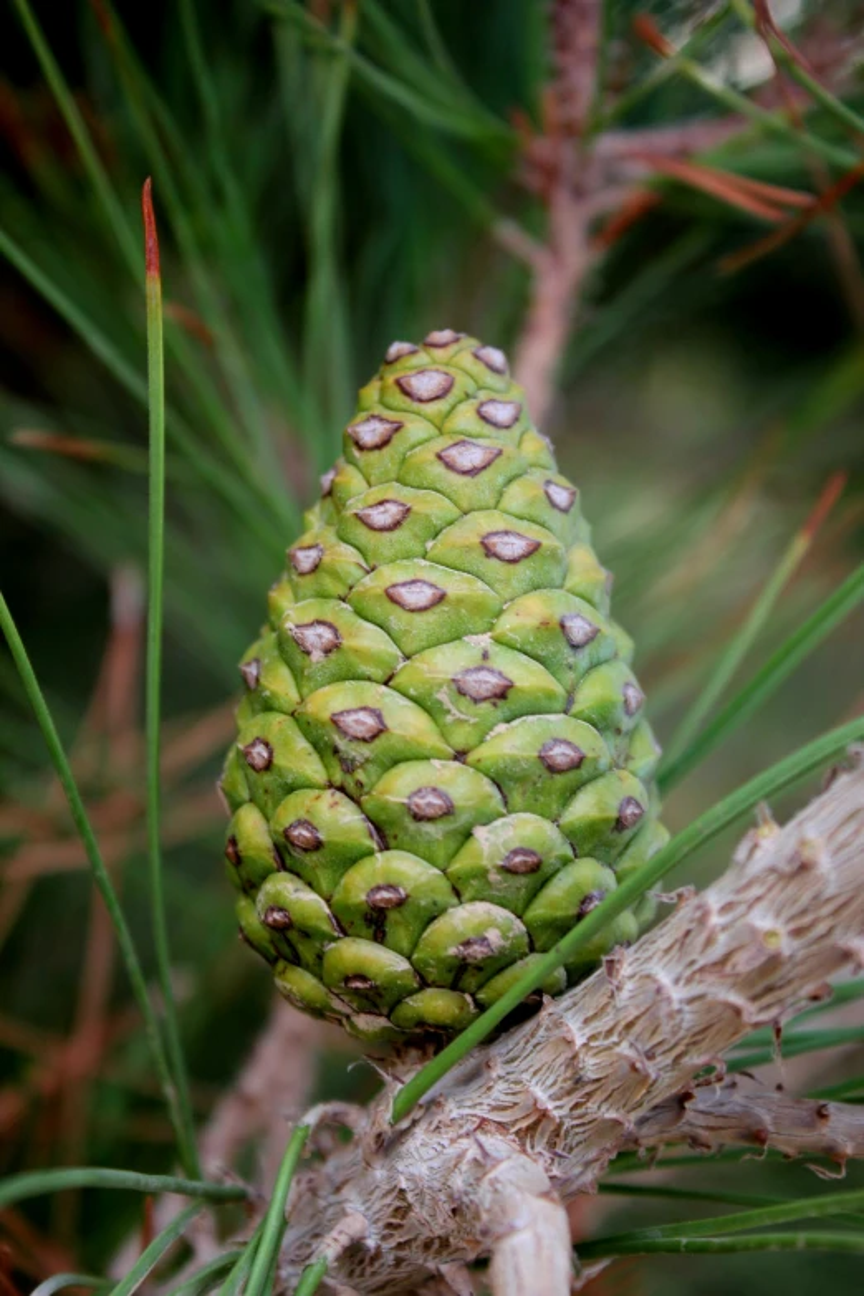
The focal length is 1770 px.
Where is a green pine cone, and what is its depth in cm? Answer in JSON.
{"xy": [436, 717], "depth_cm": 18.9}
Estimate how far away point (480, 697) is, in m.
0.188
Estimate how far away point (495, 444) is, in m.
0.202
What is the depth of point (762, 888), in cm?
17.5
